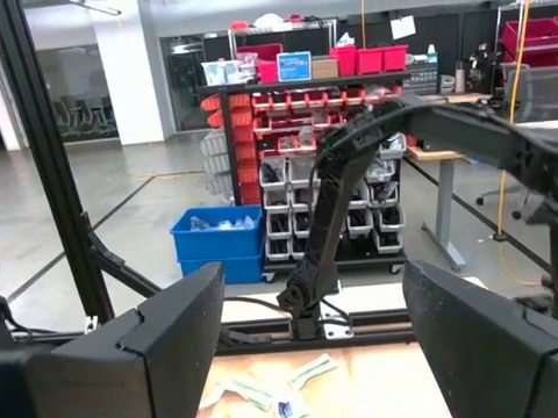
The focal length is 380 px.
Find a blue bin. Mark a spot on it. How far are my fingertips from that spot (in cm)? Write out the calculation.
Where the fingertips would meet: at (312, 275), depth: about 10.9 cm
Blue bin: at (216, 245), depth: about 231.7 cm
Forward = object depth - fingertip depth = 231.7 - 10.9 = 220.8 cm
Right of the fingertips: about -37.3 cm
Down from the fingertips: about 19.2 cm
Distance = sqrt(forward^2 + right^2 + down^2) = sqrt(220.8^2 + (-37.3)^2 + 19.2^2) = 224.8 cm
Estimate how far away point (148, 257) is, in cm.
281.1
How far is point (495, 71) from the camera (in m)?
3.788
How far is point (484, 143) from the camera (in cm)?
36.5
